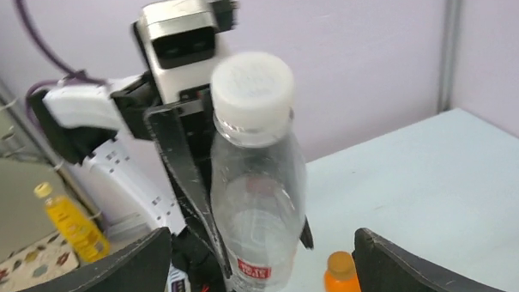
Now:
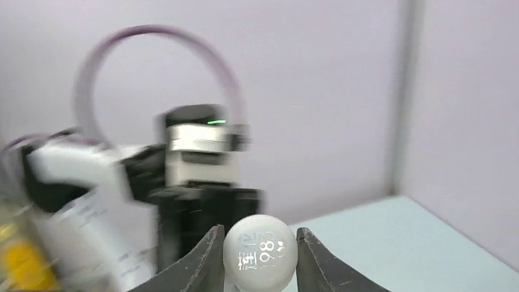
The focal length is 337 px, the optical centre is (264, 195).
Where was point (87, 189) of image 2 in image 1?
[106, 136]
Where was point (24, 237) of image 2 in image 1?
[62, 195]
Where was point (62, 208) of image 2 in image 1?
[86, 158]
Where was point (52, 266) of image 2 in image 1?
[96, 219]
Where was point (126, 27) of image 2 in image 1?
out of view
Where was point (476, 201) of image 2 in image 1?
out of view
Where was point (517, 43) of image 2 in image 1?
out of view
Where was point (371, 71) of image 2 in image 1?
out of view
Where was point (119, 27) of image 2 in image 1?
out of view
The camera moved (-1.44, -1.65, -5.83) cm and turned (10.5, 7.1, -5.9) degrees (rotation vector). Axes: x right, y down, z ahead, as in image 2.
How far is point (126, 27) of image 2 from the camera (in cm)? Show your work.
In image 1: out of view, so can't triangulate
Depth ≈ 69.2 cm
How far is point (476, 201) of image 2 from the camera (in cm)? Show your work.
In image 1: out of view, so can't triangulate
Depth ≈ 81.8 cm
